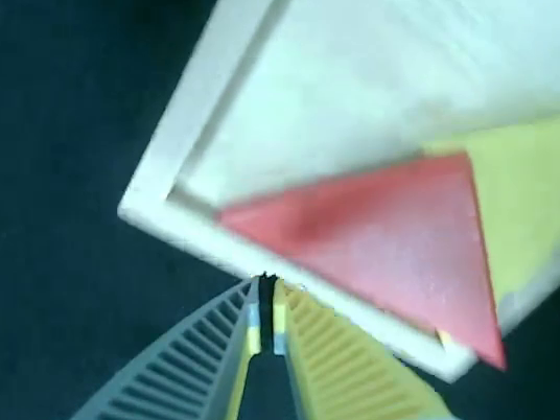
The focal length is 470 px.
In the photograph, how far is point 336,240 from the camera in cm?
13.4

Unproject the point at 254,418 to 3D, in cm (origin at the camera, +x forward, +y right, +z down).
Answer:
(17.7, -1.0, 7.8)

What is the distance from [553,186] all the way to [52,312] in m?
0.156

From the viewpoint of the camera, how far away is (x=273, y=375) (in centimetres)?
16.6

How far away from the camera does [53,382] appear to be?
171 millimetres

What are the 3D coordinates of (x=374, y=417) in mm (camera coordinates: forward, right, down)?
(79, 16, 35)

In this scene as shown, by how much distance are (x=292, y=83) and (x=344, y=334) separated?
0.061m

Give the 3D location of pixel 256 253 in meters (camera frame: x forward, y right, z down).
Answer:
(0.138, -0.007, 0.013)

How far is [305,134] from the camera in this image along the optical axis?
0.401 feet

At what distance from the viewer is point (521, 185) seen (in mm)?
126

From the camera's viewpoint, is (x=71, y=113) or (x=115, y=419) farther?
(x=71, y=113)

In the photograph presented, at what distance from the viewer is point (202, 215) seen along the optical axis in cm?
13.3

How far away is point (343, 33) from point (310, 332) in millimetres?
69

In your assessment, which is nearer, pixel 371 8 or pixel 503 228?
pixel 371 8

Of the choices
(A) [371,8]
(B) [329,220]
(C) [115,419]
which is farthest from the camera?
(B) [329,220]

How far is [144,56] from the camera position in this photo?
0.118 m

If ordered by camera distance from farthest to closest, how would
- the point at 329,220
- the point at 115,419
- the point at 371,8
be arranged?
the point at 329,220 > the point at 371,8 > the point at 115,419

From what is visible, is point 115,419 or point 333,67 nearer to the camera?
point 115,419

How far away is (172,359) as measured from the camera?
0.094 m

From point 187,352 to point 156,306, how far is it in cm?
6.3

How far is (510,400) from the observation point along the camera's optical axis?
6.55 inches

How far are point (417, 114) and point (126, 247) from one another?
9.2cm

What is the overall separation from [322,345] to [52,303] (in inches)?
3.94
